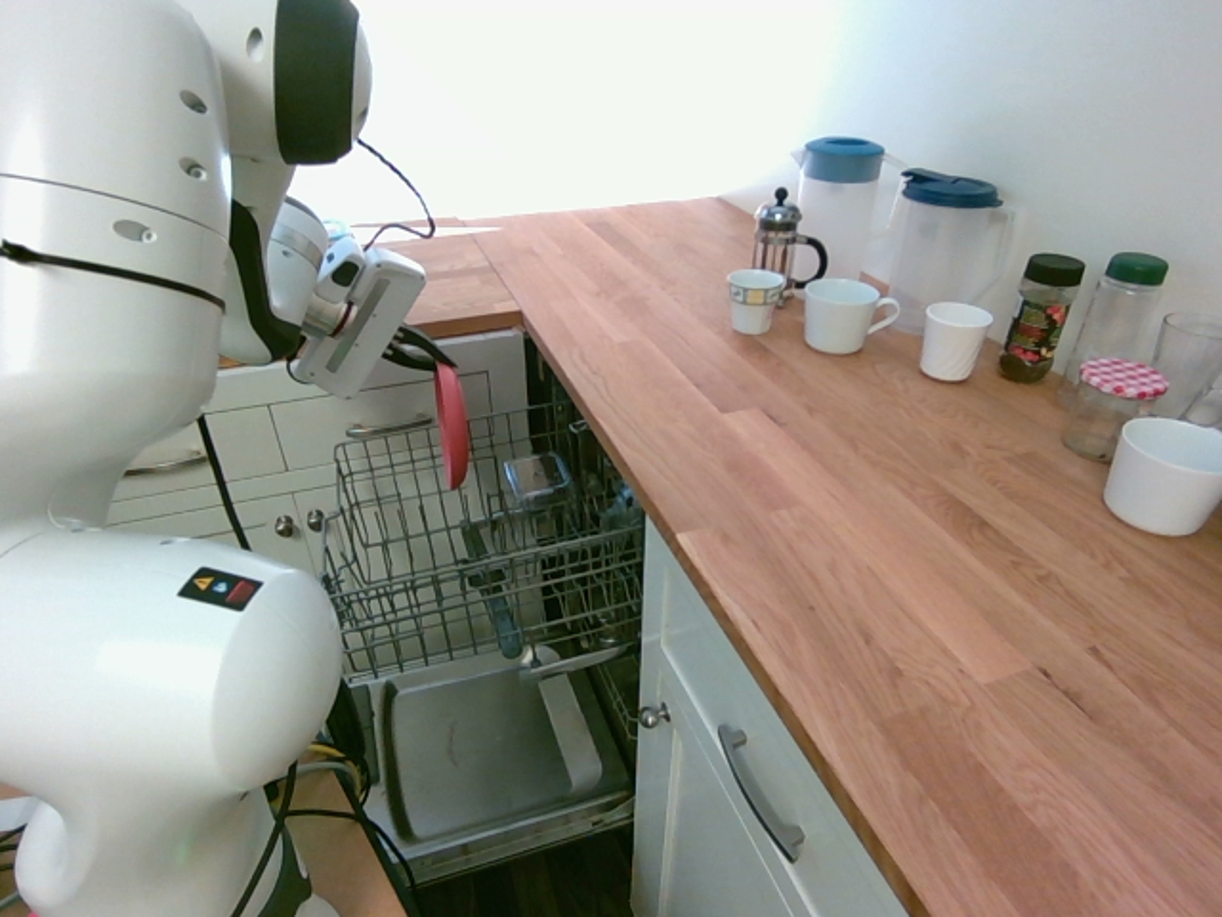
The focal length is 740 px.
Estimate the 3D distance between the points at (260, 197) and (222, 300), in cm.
12.8
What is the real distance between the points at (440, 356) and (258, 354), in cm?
28.7
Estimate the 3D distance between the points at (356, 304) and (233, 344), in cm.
20.1
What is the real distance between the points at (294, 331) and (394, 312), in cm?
18.9
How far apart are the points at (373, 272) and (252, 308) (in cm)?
22.5
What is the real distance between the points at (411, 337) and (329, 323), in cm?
11.5
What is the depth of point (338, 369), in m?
0.946
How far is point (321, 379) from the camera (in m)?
0.944
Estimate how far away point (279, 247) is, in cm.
74.5
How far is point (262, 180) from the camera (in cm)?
58.1
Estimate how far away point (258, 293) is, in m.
0.666
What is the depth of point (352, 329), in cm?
92.5
